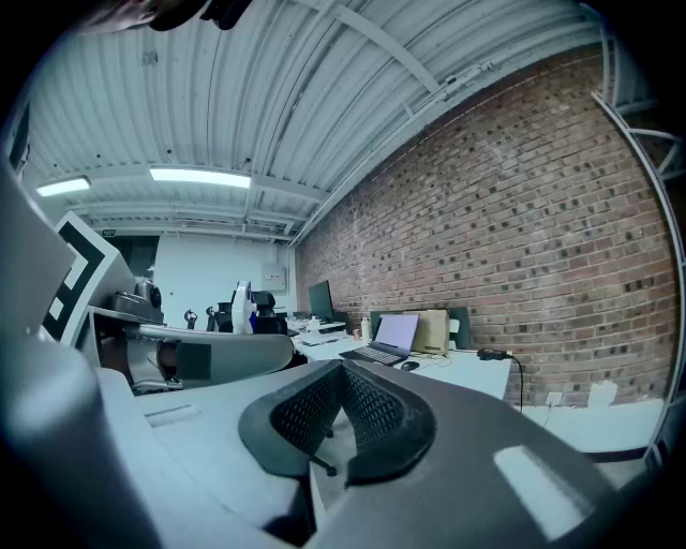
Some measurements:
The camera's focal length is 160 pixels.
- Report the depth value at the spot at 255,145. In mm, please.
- 1280 millimeters
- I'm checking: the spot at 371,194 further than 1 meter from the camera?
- yes
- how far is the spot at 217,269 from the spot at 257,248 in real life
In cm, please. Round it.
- 85 centimeters
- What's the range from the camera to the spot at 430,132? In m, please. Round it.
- 0.98 meters
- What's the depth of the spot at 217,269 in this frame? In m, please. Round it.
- 2.45 meters
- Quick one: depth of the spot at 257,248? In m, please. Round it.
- 2.90 meters
